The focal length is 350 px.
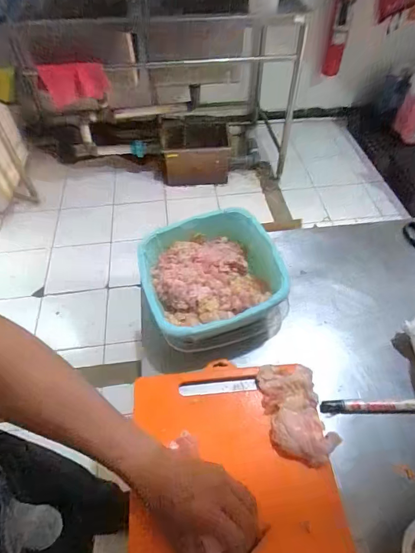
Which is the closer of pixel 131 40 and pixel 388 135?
pixel 131 40

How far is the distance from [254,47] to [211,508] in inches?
71.53

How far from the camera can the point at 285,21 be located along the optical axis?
1373mm

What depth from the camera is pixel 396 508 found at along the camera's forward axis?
0.403 metres

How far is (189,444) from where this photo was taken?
0.427m

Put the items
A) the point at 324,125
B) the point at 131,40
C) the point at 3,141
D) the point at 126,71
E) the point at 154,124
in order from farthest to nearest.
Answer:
the point at 154,124 → the point at 324,125 → the point at 3,141 → the point at 126,71 → the point at 131,40

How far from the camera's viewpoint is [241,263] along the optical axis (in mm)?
545

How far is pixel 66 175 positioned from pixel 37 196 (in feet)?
0.702

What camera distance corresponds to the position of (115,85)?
1.692 m

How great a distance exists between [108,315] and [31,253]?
0.573m

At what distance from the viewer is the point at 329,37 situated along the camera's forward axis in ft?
6.209

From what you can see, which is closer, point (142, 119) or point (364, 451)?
point (364, 451)

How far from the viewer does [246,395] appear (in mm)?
475

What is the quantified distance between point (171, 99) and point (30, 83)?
0.686 meters

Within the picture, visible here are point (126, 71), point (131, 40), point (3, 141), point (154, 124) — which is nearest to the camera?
point (131, 40)

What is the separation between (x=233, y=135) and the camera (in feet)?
7.827

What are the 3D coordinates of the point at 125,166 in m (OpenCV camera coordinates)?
(-0.494, -0.660, 2.101)

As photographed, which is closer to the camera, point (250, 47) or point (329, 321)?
point (329, 321)

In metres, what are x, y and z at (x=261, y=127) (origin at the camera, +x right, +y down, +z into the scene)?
(0.365, -1.002, 2.328)

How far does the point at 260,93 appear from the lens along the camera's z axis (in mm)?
2046

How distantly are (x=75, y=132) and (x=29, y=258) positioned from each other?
31.46 inches

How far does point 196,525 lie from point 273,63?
74.81 inches

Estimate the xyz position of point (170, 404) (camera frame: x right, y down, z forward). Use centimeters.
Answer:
(-5.1, 17.5, 47.1)
